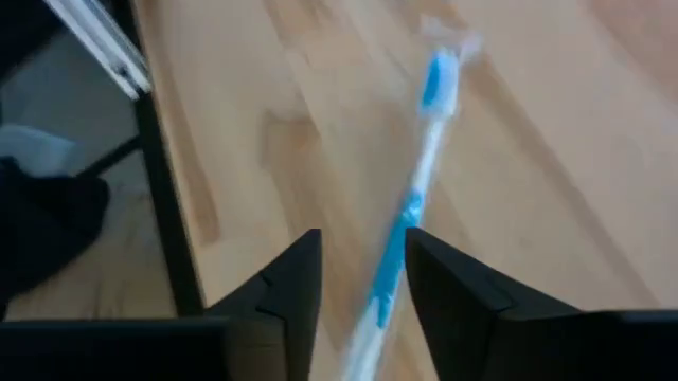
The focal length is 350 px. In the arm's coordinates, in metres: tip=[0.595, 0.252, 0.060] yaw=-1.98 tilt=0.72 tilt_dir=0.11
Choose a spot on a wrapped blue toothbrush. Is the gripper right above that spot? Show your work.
Wrapped blue toothbrush: at (412, 206)
Where the gripper would land: (405, 255)
Error right in the picture ≈ 0.005 m
Error up in the picture ≈ 0.021 m
Picture right, in the arm's axes = (cos(yaw), sin(yaw)) = (cos(-1.98), sin(-1.98)) = (-0.398, -0.917)
Picture up, in the arm's axes = (-sin(yaw), cos(yaw)) = (0.917, -0.398)
Move = error right × picture right + error up × picture up = 0.005 × (-0.398, -0.917) + 0.021 × (0.917, -0.398) = (0.017, -0.013) m
Goal = tip + move = (0.595, 0.252) + (0.017, -0.013) = (0.612, 0.239) m
Distance to move = √(0.017² + (-0.013)²) = 0.021 m
Lined up (within 0.02 m)? 0.021 ≥ 0.02, so no
